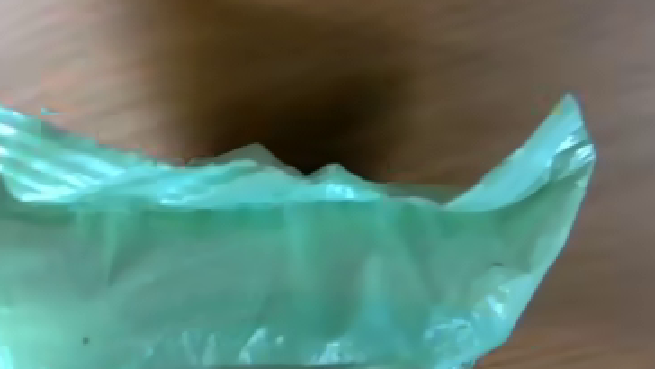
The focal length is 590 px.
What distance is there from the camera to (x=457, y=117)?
0.103m

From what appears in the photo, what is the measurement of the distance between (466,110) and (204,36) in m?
0.045

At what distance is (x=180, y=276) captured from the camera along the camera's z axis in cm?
6.6

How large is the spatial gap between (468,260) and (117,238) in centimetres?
4.3

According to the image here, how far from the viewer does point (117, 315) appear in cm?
6.1

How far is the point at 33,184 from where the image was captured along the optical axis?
64mm

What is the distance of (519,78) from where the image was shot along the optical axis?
100 mm

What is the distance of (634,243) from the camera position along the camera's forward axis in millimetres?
120

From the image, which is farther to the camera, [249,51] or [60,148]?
[249,51]

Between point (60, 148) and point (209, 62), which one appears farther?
point (209, 62)

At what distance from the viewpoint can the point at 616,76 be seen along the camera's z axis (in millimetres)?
101

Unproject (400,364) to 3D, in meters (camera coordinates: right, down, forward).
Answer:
(0.008, 0.020, 0.067)

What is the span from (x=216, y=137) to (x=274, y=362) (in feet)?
0.161

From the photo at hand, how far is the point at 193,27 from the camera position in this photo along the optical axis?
9.1cm

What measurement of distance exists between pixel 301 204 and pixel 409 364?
0.93 inches

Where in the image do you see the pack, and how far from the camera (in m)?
(234, 299), 0.066 m

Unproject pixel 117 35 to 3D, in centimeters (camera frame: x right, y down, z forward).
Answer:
(-3.3, -2.4, 9.1)
